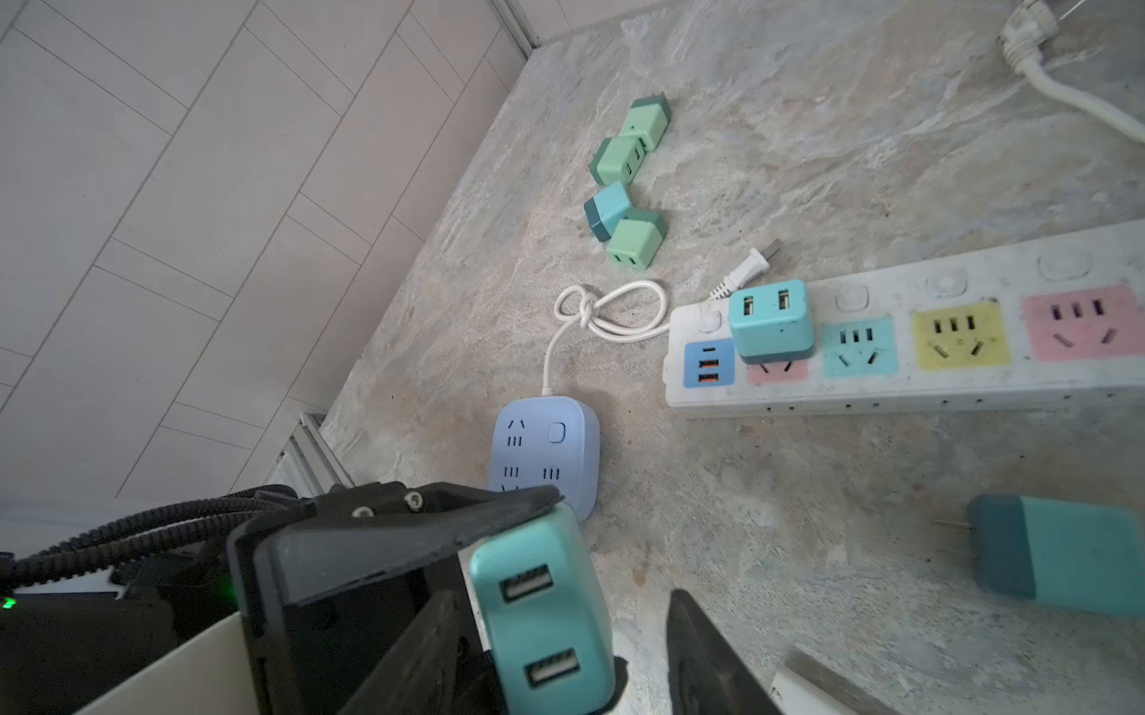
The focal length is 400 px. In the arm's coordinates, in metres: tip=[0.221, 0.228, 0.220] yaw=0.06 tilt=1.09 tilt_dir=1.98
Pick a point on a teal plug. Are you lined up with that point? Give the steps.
Teal plug: at (544, 606)
Spot straight below the gripper: (570, 609)
Error right in the picture: about -0.006 m
Error up in the picture: about 0.001 m
Picture right, in the arm's axes = (cos(yaw), sin(yaw)) = (cos(0.06), sin(0.06)) = (0.998, 0.060)
Picture up, in the arm's axes = (-sin(yaw), cos(yaw)) = (-0.060, 0.998)
Move = error right * picture right + error up * picture up = -0.006 * (0.998, 0.060) + 0.001 * (-0.060, 0.998) = (-0.006, 0.001) m
Goal = tip + move = (0.221, 0.228) + (-0.006, 0.001) = (0.215, 0.229) m
Length of the move = sqrt((-0.006)^2 + 0.001^2) = 0.006 m
Lined up (within 0.02 m)? 0.006 < 0.02, so yes
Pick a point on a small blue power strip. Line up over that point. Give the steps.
Small blue power strip: at (544, 445)
Spot straight below the gripper: (570, 609)
Error right in the picture: about -0.126 m
Error up in the picture: about 0.120 m
Picture right, in the arm's axes = (cos(yaw), sin(yaw)) = (cos(0.06), sin(0.06)) = (0.998, 0.060)
Picture up, in the arm's axes = (-sin(yaw), cos(yaw)) = (-0.060, 0.998)
Move = error right * picture right + error up * picture up = -0.126 * (0.998, 0.060) + 0.120 * (-0.060, 0.998) = (-0.133, 0.112) m
Goal = tip + move = (0.221, 0.228) + (-0.133, 0.112) = (0.088, 0.340) m
Length of the move = sqrt((-0.133)^2 + 0.112^2) = 0.174 m
Lined up to begin with (within 0.02 m)? 0.174 >= 0.02, so no
